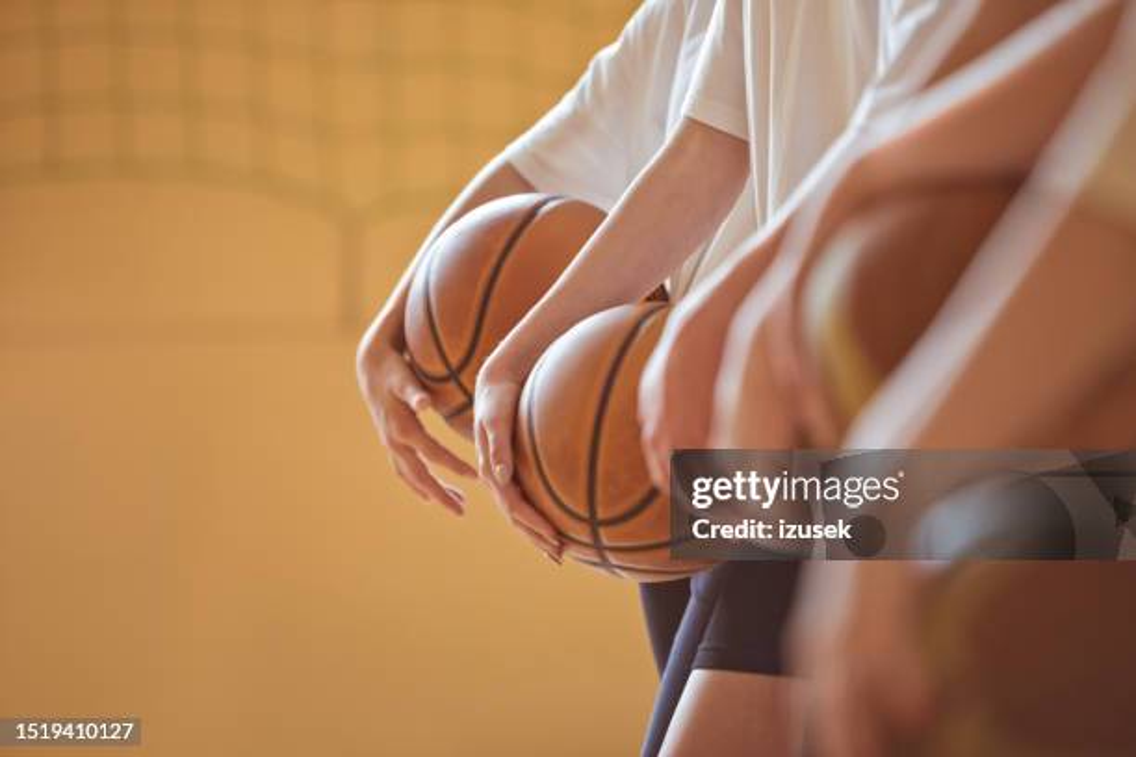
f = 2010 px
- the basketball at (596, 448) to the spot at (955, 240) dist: 0.41 m.
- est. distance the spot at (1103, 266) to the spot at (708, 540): 0.50 m.
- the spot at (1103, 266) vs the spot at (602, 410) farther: The spot at (602, 410).
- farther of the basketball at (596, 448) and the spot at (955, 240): The basketball at (596, 448).
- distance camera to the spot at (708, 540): 1.67 m.
